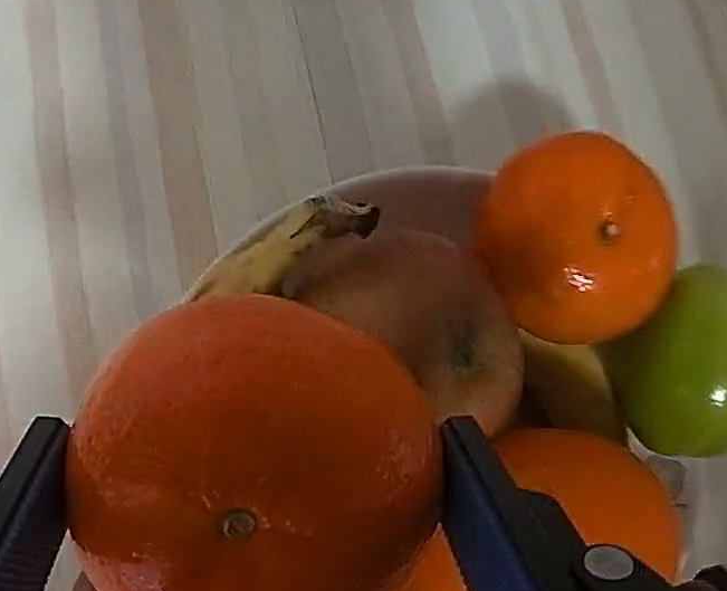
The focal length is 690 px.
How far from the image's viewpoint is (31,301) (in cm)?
21.2

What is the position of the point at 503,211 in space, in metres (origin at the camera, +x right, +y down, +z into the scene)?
(0.040, -0.023, 0.190)

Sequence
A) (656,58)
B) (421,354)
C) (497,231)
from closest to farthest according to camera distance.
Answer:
(421,354), (497,231), (656,58)

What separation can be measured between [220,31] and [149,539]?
7.88 inches

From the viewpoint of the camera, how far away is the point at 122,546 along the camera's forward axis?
3.67 inches

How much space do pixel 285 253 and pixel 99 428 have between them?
0.082 meters

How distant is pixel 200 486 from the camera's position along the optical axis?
9.1 centimetres

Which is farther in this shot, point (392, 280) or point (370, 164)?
point (370, 164)

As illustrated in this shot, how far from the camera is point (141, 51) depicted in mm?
230

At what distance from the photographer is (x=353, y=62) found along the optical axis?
0.251 meters

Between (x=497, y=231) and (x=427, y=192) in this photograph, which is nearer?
(x=497, y=231)

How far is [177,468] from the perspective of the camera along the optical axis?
0.302 feet

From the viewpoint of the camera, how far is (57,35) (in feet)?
0.728

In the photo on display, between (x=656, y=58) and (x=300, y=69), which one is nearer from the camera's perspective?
(x=300, y=69)

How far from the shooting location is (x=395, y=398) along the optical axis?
0.109 meters

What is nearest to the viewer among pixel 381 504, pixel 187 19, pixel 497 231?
pixel 381 504

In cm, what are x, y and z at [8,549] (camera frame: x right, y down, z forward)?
(-4.7, 3.6, 8.0)

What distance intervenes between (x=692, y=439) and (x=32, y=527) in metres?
0.186

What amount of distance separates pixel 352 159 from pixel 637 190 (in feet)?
0.349

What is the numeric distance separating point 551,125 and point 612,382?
4.41 inches

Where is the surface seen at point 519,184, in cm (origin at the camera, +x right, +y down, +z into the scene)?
(4.5, -3.0, 18.9)

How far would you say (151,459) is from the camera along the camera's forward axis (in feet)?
0.305

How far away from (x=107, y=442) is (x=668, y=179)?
269 mm
